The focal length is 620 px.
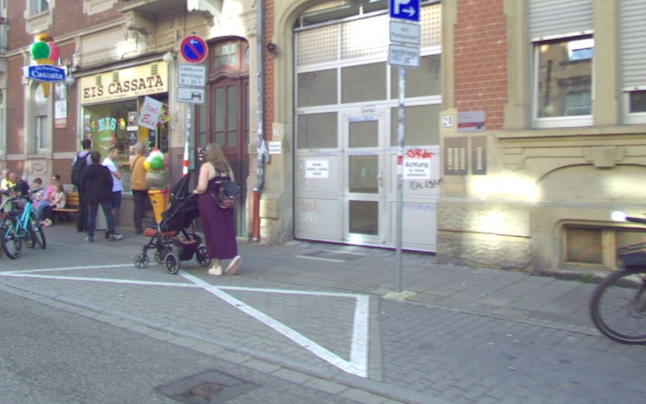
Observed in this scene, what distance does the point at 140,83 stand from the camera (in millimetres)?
12776

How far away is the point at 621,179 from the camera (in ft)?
22.6

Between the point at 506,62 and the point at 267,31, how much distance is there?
4.37 m

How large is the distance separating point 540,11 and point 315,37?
3.75 meters

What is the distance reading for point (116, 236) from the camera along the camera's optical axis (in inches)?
446

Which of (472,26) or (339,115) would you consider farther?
(339,115)

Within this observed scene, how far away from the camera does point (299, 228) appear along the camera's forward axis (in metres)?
10.4

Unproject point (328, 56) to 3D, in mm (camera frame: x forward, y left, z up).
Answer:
(9809, -88, 2281)

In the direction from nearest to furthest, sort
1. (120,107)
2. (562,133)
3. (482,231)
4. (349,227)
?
1. (562,133)
2. (482,231)
3. (349,227)
4. (120,107)

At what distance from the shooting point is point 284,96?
1019 cm

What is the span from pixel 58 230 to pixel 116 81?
3411 millimetres

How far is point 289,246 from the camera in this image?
9977 mm

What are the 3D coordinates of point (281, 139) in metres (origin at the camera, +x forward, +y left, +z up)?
(10.22, 0.70, 1.02)

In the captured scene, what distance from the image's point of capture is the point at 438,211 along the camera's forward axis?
863 centimetres

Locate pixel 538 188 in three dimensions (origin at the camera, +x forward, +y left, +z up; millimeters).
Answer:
(7466, -2589, 160)

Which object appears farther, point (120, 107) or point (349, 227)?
point (120, 107)

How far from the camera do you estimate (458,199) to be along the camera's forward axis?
8.14 metres

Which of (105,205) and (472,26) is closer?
(472,26)

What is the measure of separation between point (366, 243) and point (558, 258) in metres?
3.00

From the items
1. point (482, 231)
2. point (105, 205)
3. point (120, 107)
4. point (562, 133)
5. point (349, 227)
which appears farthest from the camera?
point (120, 107)

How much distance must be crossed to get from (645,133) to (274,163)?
18.5 ft

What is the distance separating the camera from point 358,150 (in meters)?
9.46

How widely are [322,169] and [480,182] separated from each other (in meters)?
2.86
